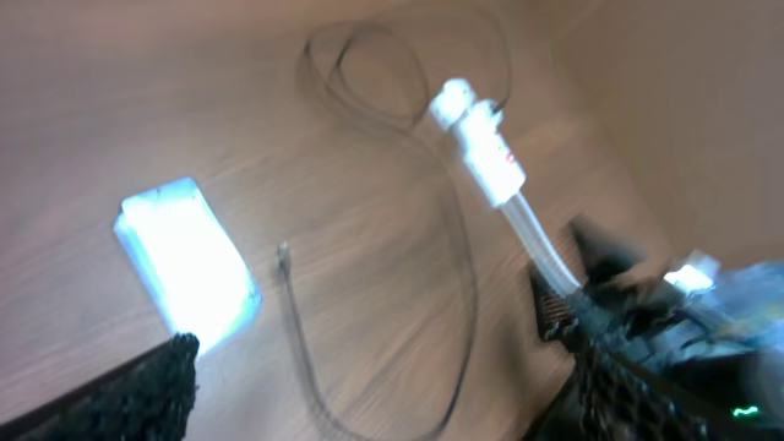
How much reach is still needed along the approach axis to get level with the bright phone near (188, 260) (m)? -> 0.268 m along the approach axis.
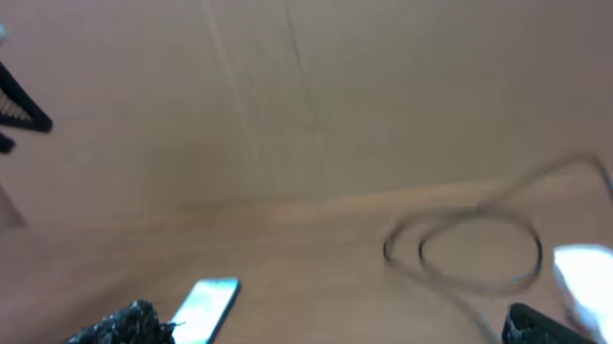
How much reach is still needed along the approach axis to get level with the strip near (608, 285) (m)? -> 0.177 m along the approach axis.
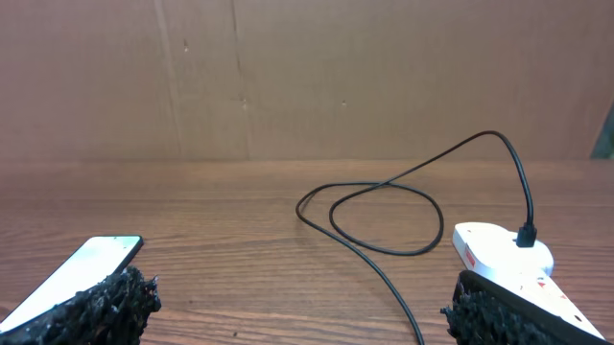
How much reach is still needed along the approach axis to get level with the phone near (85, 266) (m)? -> 0.210 m along the approach axis.
